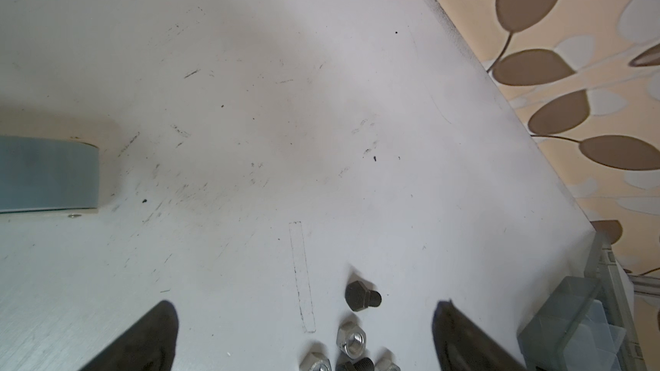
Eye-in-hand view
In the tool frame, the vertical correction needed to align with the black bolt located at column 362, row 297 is 11 cm down.
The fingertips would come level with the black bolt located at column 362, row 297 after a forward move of 10 cm.
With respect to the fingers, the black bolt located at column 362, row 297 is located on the right.
